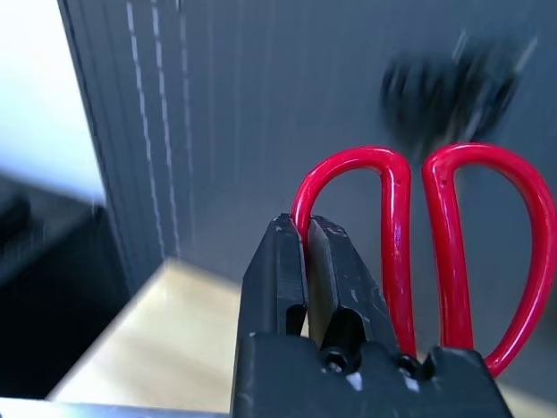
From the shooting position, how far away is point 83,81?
1.099ft

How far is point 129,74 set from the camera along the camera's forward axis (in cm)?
31.1

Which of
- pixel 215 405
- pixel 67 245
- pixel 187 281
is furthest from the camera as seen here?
pixel 67 245

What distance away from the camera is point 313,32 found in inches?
9.23

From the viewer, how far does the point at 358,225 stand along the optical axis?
1.022ft

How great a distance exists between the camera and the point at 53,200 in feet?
2.230

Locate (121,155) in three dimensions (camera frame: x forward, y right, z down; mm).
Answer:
(377, -170, -58)

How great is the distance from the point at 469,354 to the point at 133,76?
12.90 inches

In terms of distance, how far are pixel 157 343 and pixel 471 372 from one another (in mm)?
356

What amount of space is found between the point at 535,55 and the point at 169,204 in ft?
1.125

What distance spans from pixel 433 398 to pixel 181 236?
1.281 ft

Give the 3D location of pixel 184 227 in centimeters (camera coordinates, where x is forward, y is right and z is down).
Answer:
(41.0, -11.0, 2.2)

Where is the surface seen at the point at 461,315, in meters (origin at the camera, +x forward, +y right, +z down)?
(0.103, 0.054, 0.031)

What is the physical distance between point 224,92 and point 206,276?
0.774 feet

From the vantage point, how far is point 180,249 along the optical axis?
0.438 metres

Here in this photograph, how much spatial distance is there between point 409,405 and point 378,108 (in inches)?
8.76

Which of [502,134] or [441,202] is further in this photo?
[502,134]

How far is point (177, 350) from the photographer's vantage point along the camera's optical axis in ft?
1.176

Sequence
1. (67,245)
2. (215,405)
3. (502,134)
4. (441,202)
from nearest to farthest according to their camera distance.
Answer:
(441,202) → (502,134) → (215,405) → (67,245)

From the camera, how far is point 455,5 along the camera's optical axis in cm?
19.8

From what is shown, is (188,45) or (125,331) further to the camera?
(125,331)

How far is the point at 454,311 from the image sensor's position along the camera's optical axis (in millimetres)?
104
